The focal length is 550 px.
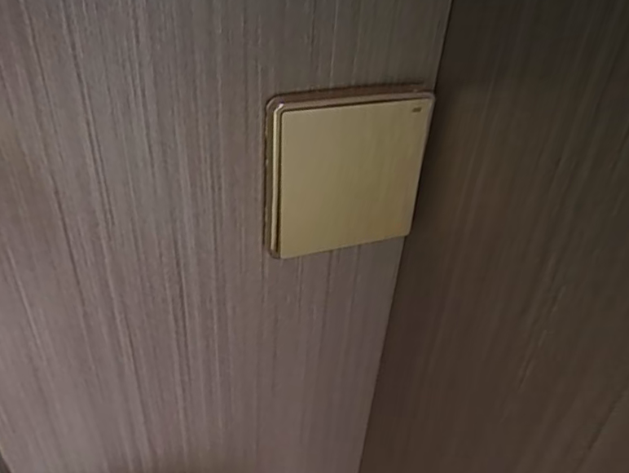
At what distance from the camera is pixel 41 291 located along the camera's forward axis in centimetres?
25.7

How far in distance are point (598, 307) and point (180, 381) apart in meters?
0.23

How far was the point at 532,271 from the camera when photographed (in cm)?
23.7

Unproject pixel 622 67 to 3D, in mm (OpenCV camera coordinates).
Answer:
(103, -56, 183)

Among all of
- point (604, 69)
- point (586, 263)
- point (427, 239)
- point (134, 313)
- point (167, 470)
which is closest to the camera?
point (604, 69)

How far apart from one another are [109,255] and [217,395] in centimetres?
13.1

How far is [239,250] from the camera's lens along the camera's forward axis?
28.8cm

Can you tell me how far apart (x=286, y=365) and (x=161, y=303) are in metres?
0.10

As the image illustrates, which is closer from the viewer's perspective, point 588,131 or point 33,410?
point 588,131

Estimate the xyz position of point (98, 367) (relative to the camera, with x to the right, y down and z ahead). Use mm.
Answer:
(-117, 71, 295)

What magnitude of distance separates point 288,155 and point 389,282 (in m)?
0.13

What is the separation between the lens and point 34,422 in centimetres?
30.1

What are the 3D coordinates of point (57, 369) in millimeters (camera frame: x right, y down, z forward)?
(-134, 69, 286)

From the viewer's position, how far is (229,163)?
0.26 meters

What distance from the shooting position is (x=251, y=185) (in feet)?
0.88

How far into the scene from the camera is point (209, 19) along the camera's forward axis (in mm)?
218

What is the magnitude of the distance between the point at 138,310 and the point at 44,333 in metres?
0.05

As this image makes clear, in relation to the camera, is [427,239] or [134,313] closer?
[134,313]

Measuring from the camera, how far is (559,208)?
0.21m

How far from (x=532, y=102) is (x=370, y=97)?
0.07 metres

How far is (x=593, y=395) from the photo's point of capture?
21.6 cm

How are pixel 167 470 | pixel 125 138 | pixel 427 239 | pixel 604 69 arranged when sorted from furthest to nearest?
pixel 167 470, pixel 427 239, pixel 125 138, pixel 604 69

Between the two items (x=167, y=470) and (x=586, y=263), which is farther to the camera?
(x=167, y=470)
